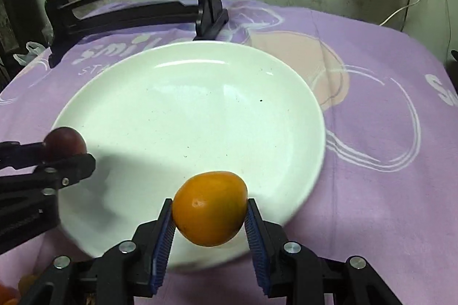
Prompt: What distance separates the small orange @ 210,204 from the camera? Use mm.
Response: That's 98 mm.

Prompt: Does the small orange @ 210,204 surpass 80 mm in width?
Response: Nope.

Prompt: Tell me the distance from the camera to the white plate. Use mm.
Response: Estimated at 224 mm.

